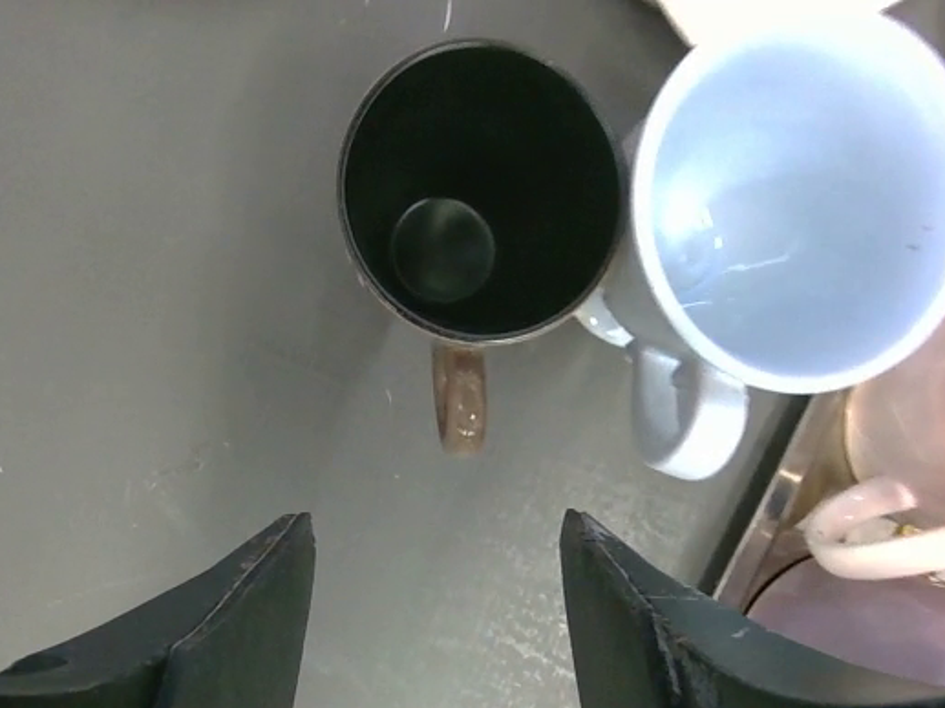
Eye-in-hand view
- In the picture, is moving to the pale blue mug at (805, 193) from the centre a move towards or away from the right edge?
- Towards.
- From the camera's view, a person staring at the black mug at (477, 193) hears 'look at the pale blue mug at (805, 193)'. Which way do they turn, right or left?
- Right.
